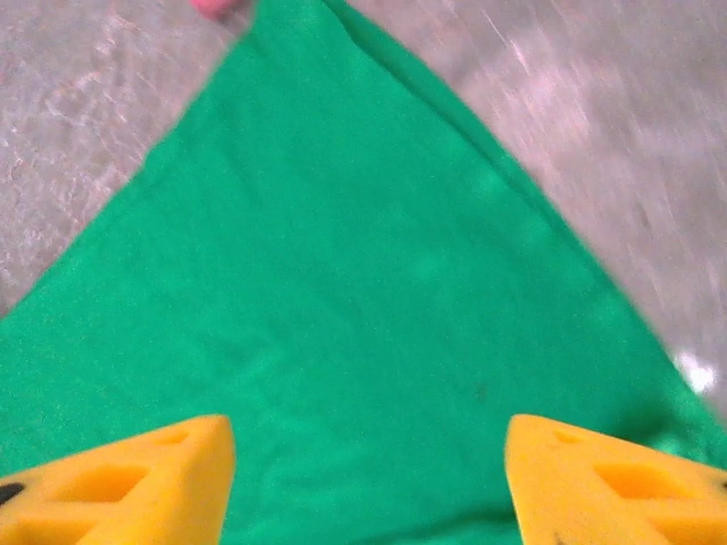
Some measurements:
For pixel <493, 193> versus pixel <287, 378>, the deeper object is pixel <287, 378>.
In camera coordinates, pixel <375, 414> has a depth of 24.6 cm.
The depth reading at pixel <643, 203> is 19.4 cm.
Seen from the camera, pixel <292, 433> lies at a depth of 26.4 cm.
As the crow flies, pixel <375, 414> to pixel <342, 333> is 4.9 cm.
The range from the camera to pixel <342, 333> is 24.3 cm.
